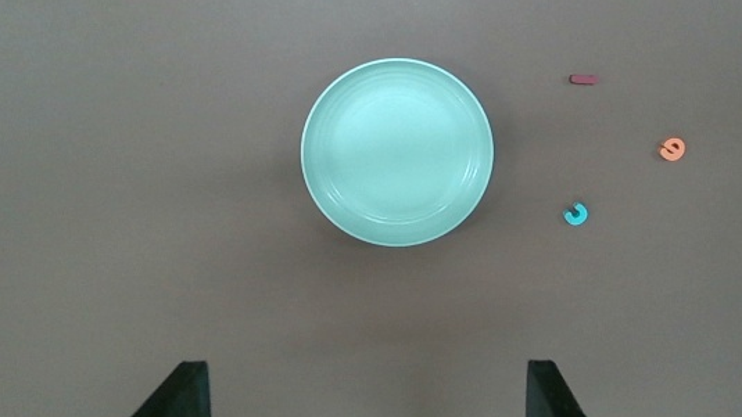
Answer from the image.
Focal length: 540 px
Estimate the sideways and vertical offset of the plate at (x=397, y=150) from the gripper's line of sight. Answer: Right by 0.3 centimeters and up by 4.6 centimeters.
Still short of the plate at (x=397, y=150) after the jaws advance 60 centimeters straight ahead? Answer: No.
